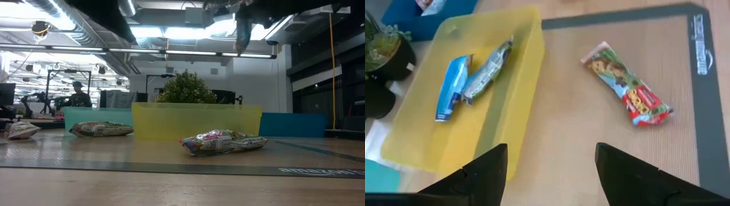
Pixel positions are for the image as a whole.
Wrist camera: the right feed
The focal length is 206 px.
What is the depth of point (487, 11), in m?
0.453
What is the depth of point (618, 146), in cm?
23.9
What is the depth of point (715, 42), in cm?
25.1
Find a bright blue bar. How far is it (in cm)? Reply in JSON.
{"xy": [453, 87], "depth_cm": 34.8}
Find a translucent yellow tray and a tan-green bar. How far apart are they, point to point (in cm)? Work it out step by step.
Translucent yellow tray: pixel (425, 150), depth ~ 32.6 cm
Tan-green bar: pixel (487, 70), depth ~ 33.7 cm
Gap across the image ~ 16.0 cm
Depth gap = 33.7 - 32.6 = 1.1 cm
Total distance = sqrt(gap across the image**2 + depth gap**2) = sqrt(16.0**2 + 1.1**2) = 16.0 cm
